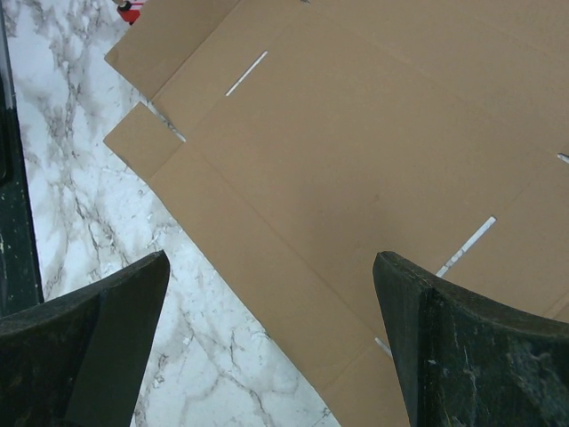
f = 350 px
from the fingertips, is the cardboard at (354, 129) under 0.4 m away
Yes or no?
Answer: yes
